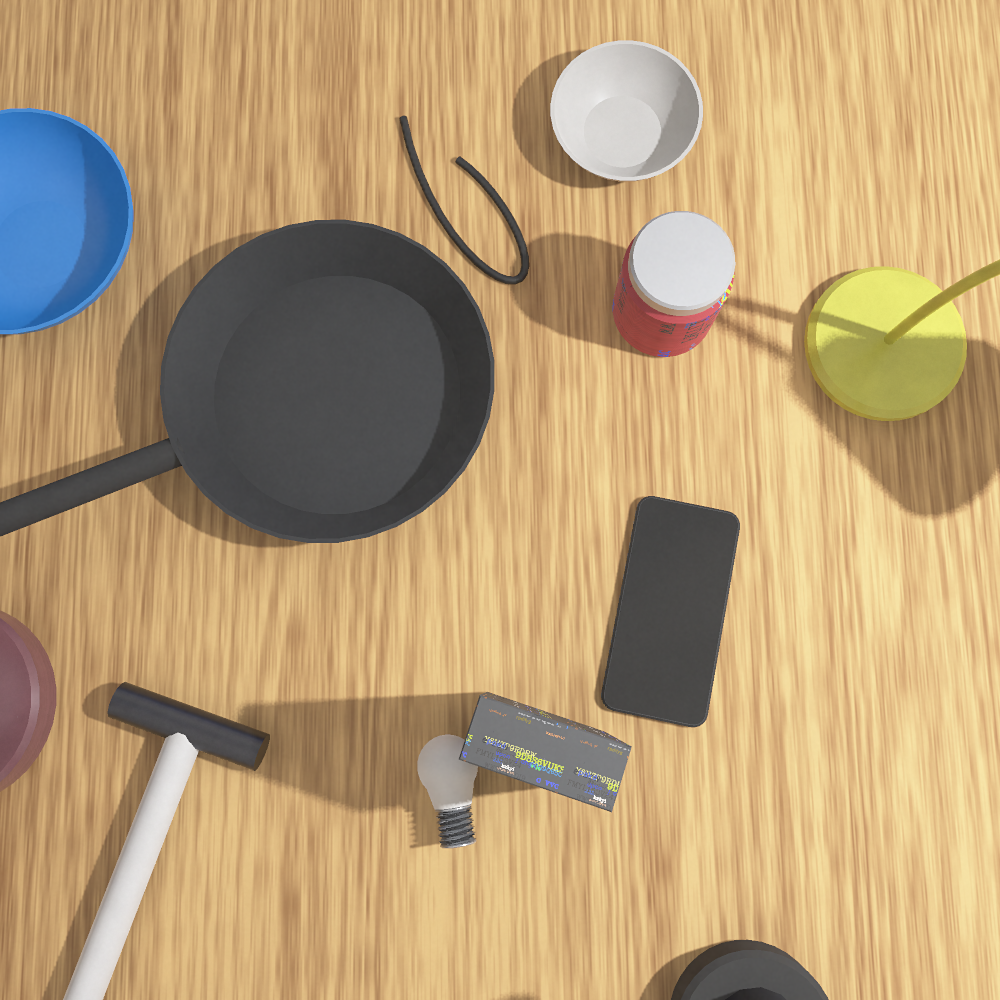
Straight-line distance, the point at [433, 614] to the bulb at [449, 788]? (in cm) Round it. Write numbers in words.
Answer: Thirteen centimetres
Which of the bulb at [449, 788] and the bowl at [626, 110] is at the greater distance from the camera?
Answer: The bowl
So how far away from us is the box at [545, 750] in this picture? (in cm) Round it. Write numbers in words.
Answer: Fifty-seven centimetres
Which is nearer to us in this shot, the point at [403, 105] or the hammer at [154, 815]?
Answer: The hammer at [154, 815]
Let me check the distance from the box at [545, 750] to the bowl at [626, 110]. (in cm) Round it. Write numbers in words.
Answer: Fifty-two centimetres
For the log: distance between the point at [518, 243] and the hammer at [154, 815]? (in cm) Round it. Write numbers in words.
Answer: Forty-nine centimetres
Estimate how far the point at [403, 105] lies from the point at [670, 632] in the physical scene. (in cm) Round it. Write numbers in words.
Answer: Forty-six centimetres
Please verify whether the lens is less than 50 centimetres from the point at [821, 376].
Answer: Nope
